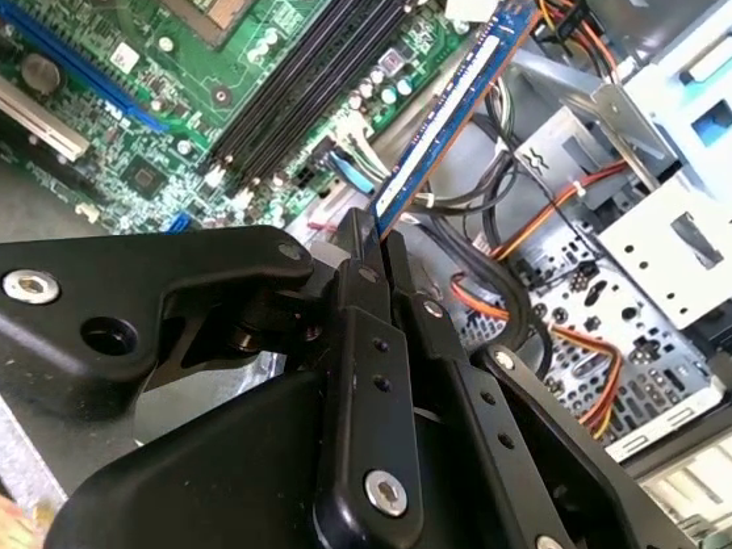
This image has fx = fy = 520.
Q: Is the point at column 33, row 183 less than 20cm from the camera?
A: no
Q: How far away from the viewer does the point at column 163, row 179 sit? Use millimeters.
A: 318
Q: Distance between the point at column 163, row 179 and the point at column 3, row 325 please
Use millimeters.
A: 276
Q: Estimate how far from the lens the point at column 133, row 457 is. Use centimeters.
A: 6.0
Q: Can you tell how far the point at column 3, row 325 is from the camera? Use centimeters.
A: 6.2
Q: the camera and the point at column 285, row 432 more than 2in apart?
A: yes
